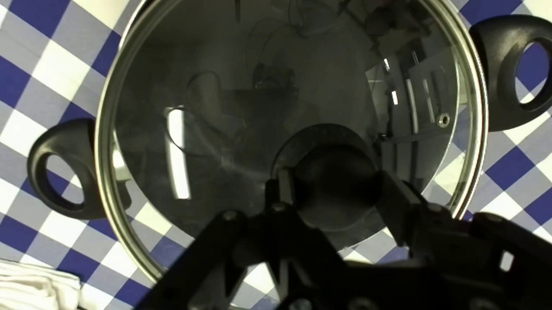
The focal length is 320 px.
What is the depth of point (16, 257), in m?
0.41
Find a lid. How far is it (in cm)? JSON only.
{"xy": [353, 72], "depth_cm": 19.6}
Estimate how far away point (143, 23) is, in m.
0.16
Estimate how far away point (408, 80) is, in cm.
20.4
